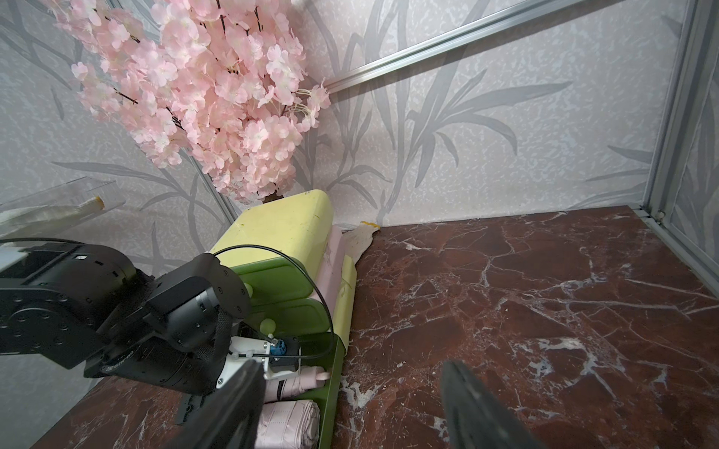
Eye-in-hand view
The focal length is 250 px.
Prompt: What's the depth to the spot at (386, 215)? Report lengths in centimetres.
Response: ~78.4 centimetres

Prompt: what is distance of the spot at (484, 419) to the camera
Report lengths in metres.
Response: ~0.068 metres

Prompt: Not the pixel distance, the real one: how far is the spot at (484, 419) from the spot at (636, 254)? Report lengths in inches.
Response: ~22.4 inches

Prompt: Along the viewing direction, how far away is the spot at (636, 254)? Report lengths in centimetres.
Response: ~42.4 centimetres

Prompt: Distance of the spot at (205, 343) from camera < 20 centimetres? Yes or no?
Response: no

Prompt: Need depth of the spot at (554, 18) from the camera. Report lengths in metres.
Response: ~0.456 metres

